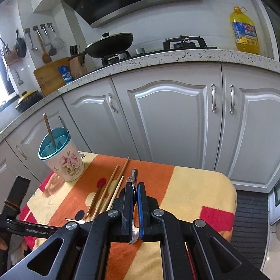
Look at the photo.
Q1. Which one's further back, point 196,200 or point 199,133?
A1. point 199,133

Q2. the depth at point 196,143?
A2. 56.3 cm

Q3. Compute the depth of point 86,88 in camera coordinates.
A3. 62.1 cm

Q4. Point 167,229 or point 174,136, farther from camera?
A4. point 174,136

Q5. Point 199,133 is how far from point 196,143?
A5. 5.6 cm

